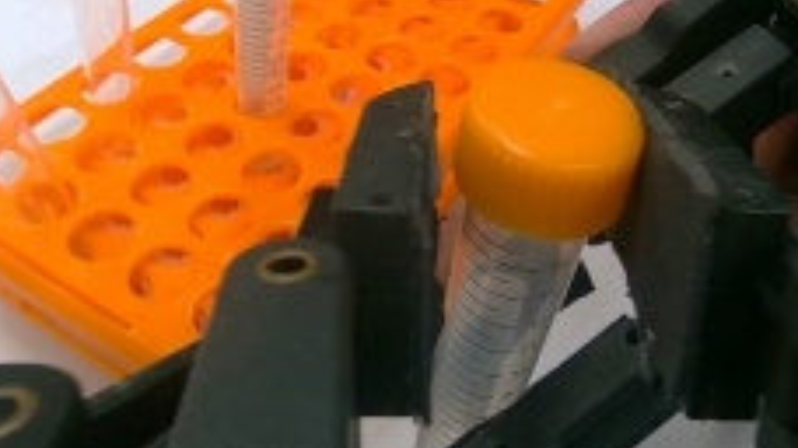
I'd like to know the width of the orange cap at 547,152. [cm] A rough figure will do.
2 centimetres
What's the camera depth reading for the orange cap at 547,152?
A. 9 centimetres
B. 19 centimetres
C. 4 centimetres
A. 9 centimetres
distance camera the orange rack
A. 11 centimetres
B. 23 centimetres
B. 23 centimetres
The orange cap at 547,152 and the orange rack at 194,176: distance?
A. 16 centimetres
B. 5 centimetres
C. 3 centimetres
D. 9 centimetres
A. 16 centimetres
